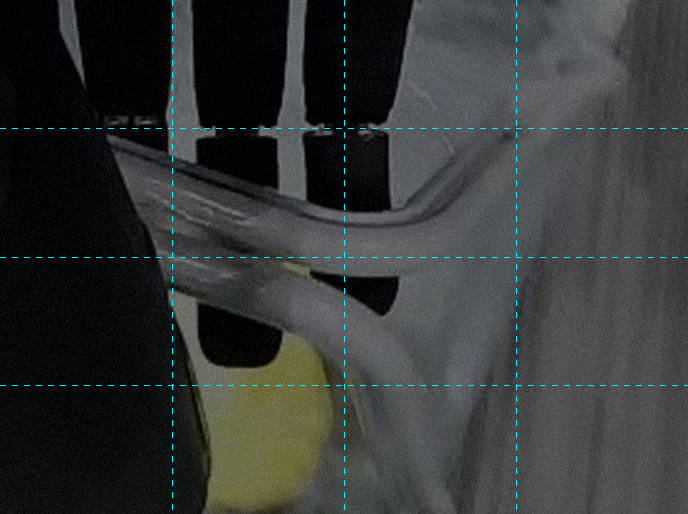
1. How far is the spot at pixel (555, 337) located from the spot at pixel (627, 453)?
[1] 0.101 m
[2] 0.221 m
[1] 0.101 m
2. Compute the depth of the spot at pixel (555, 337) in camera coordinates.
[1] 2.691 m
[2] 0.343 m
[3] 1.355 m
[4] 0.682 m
[4] 0.682 m
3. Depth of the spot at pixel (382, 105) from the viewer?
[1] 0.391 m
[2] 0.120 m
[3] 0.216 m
[2] 0.120 m
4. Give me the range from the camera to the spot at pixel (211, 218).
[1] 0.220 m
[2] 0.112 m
[2] 0.112 m
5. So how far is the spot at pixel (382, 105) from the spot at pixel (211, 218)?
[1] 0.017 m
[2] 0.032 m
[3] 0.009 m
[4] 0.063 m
[2] 0.032 m
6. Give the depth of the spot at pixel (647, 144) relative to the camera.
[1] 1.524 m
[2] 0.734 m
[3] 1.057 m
[2] 0.734 m
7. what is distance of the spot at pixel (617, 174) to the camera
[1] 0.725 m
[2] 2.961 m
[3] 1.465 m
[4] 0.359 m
[1] 0.725 m
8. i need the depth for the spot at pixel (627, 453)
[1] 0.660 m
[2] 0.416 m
[1] 0.660 m
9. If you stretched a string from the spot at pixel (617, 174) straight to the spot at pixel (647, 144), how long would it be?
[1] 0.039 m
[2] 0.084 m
[1] 0.039 m
